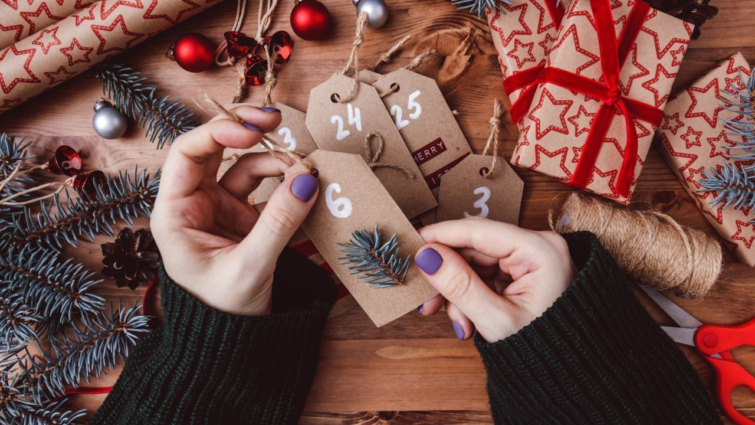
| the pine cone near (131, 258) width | 35 millimeters. |
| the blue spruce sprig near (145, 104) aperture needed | 24 millimeters. |
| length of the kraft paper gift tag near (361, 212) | 95 millimeters. |
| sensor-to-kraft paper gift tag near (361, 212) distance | 273 millimeters. |
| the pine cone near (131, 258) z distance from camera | 322 millimeters. |
